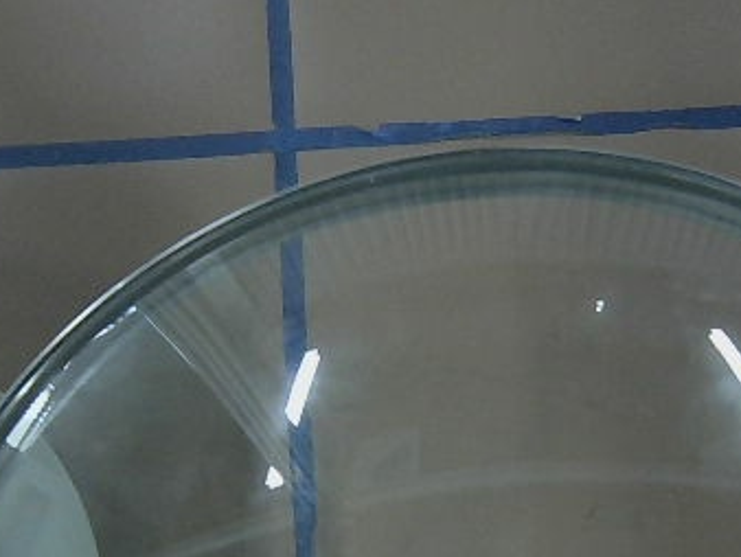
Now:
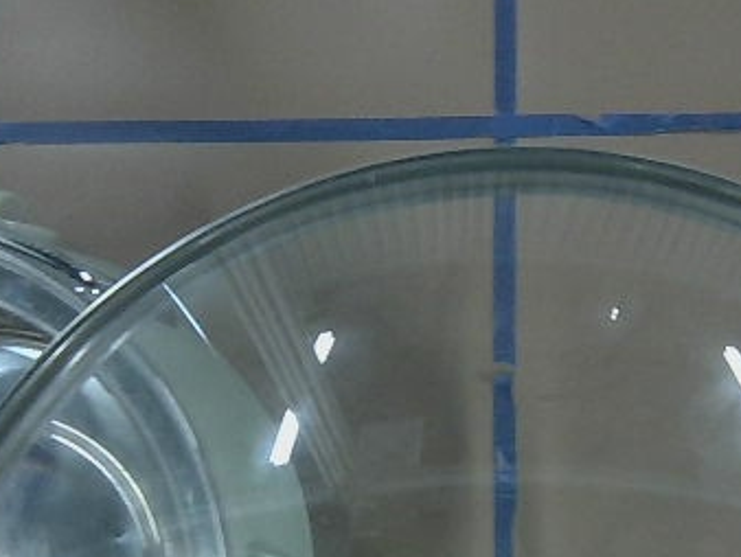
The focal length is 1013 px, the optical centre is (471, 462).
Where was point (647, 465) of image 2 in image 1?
[445, 471]
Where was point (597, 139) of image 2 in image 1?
[376, 149]
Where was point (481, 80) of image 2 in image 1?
[257, 95]
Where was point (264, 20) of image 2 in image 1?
[32, 43]
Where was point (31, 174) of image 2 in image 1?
out of view
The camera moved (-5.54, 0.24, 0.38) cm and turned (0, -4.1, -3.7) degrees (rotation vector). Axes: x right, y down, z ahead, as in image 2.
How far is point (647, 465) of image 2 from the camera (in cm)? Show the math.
Same point in image 1: (445, 471)
Lens distortion: small
With the camera's turn undone = (445, 471) rotated by (0, 4.1, 3.7) degrees = (517, 472)
Shift in x = 517 - 647 = -130 px
Pixels from centre = 517 - 471 = 46 px
Depth = (focal length * move right - pixels from centre * move ahead) / shift = (1013 * (-5.54) - 46 * 0.38) / (-130) = (-5612.02 - 17.48) / (-130) = -5629.5 / (-130) = 43.3 cm
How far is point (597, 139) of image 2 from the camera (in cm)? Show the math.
Same point in image 1: (376, 149)
Lens distortion: small
With the camera's turn undone = (376, 149) rotated by (0, 4.1, 3.7) degrees = (469, 147)
Shift in x = 469 - 597 = -128 px
Pixels from centre = 469 - 471 = -2 px
Depth = (focal length * move right - pixels from centre * move ahead) / shift = (1013 * (-5.54) - (-2) * 0.38) / (-128) = (-5612.02 - (-0.76)) / (-128) = -5611.26 / (-128) = 43.8 cm
